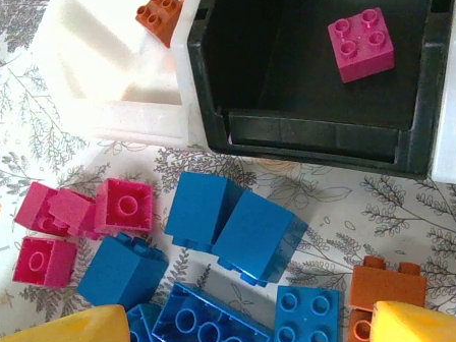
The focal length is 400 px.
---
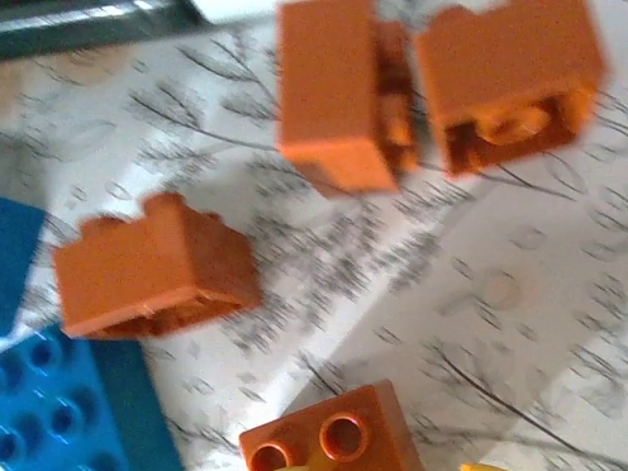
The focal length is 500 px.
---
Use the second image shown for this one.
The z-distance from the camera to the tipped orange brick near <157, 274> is 0.097 metres.
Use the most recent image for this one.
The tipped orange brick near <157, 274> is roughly 0.043 metres across.
